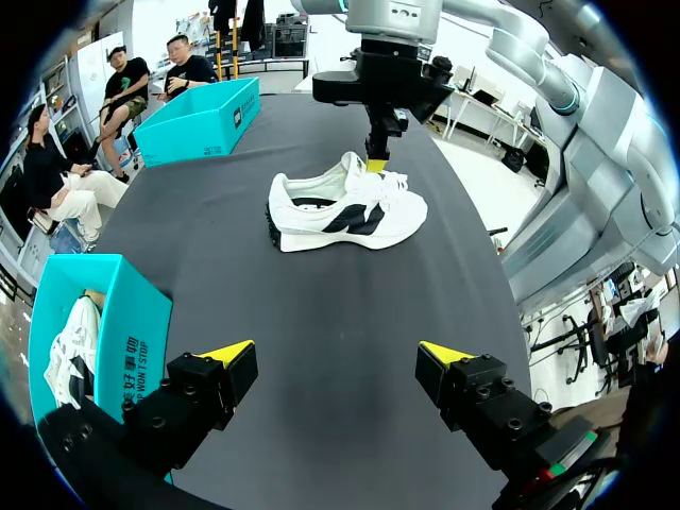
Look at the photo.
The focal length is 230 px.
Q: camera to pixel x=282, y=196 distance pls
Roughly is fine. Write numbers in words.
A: twenty-nine centimetres
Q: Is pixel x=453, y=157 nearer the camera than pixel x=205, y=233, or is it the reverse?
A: pixel x=205, y=233
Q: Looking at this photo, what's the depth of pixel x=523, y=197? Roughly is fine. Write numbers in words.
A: two hundred sixteen centimetres
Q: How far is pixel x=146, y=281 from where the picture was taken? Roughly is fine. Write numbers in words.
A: twenty-two centimetres
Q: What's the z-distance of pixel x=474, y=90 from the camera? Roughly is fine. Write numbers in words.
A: two hundred four centimetres
